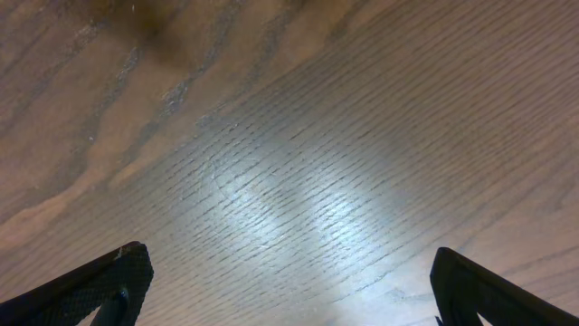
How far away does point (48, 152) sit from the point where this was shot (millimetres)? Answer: 155 millimetres
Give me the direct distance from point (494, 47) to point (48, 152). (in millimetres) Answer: 242 millimetres
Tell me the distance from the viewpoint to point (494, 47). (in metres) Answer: 0.151 metres
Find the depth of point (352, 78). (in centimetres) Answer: 15.1 centimetres
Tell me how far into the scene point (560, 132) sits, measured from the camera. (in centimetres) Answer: 17.7 centimetres
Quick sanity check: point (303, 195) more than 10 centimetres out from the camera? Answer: Yes
